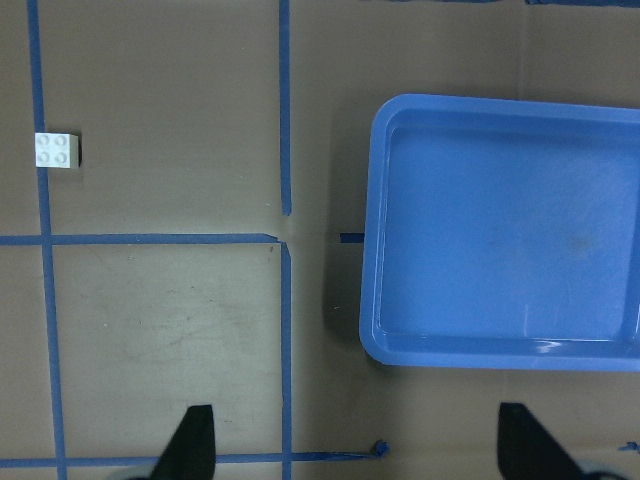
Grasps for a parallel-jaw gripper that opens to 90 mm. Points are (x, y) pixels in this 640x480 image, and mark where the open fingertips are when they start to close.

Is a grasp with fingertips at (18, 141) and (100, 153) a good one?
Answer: Yes

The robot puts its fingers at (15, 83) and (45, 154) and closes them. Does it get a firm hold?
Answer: No

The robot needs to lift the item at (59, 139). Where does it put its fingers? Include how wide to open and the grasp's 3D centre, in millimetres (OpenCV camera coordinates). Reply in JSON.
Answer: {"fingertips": [[29, 150], [87, 152]], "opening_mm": 57, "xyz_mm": [-263, -87, 457]}

